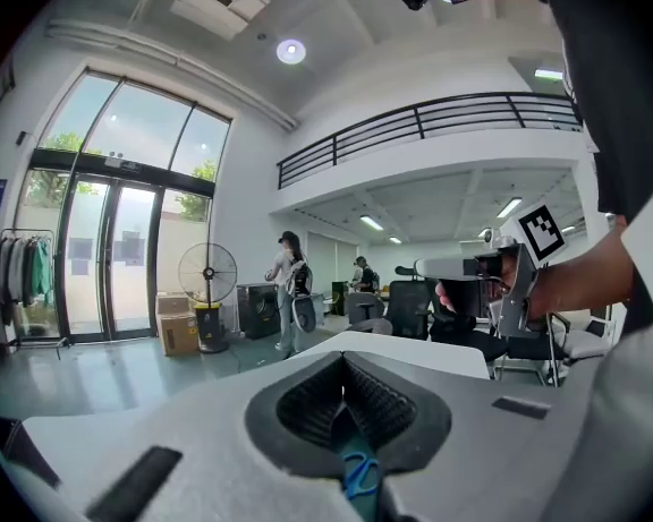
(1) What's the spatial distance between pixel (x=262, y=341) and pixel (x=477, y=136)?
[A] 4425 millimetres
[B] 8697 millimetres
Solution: [A]
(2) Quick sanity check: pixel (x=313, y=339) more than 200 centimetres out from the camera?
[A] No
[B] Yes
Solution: [B]
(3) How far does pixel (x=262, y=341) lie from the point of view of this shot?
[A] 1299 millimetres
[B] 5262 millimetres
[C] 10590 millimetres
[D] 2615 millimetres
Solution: [D]
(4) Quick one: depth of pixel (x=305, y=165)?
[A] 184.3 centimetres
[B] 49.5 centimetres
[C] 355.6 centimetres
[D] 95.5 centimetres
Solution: [C]
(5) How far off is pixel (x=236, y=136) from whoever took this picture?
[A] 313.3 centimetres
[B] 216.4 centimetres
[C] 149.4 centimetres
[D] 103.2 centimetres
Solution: [A]
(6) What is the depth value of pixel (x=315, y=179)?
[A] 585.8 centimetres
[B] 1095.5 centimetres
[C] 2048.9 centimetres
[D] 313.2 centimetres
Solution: [D]
